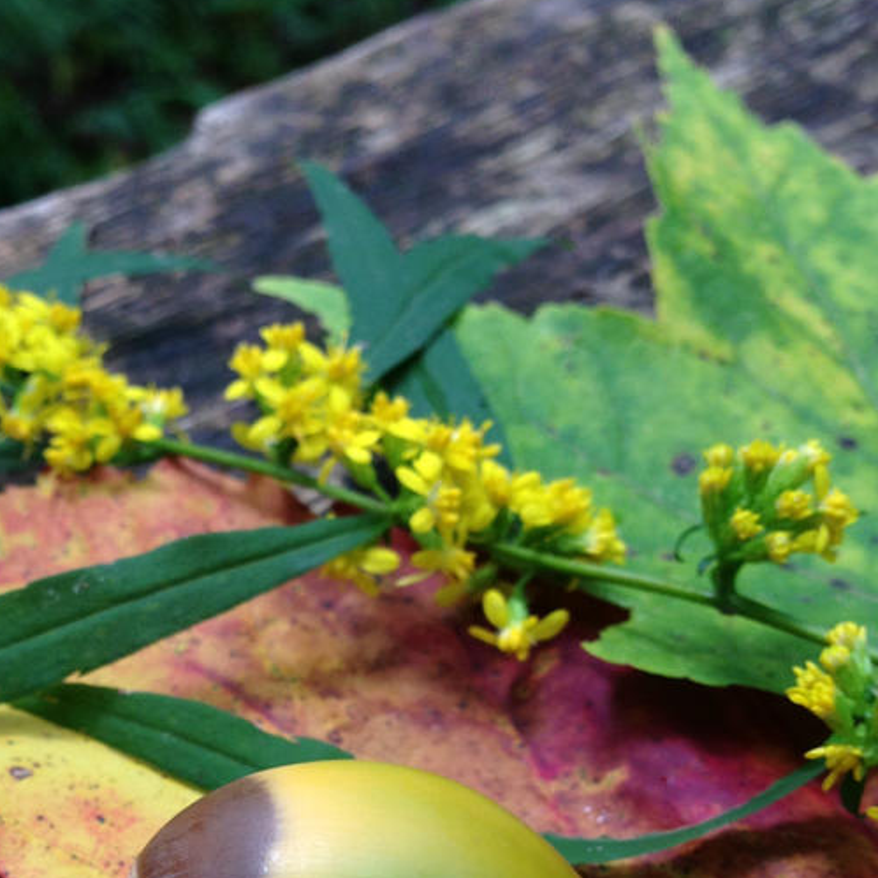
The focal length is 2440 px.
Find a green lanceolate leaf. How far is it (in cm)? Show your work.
Pixel: (250, 745)
Opposite edges: (21, 708), (808, 783)
Span in pixels = √((808 - 21)² + (783 - 708)²) = 791 px
Actual span ≈ 4.5 cm
Depth = focal length · actual span / span in pixels = 2440 · 4.5 / 791 = 13.9 cm
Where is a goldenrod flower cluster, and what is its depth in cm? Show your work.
Pixel: (423, 484)
Opposite edges: (238, 352), (567, 618)
Span in pixels = √((567 - 238)² + (618 - 352)²) = 423 px
Actual span ≈ 2.5 cm
Depth = focal length · actual span / span in pixels = 2440 · 2.5 / 423 = 14.4 cm
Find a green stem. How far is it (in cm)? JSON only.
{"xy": [525, 553], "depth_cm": 14.3}
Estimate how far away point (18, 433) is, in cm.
15.7
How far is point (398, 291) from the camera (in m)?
0.16
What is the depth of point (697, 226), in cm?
16.1
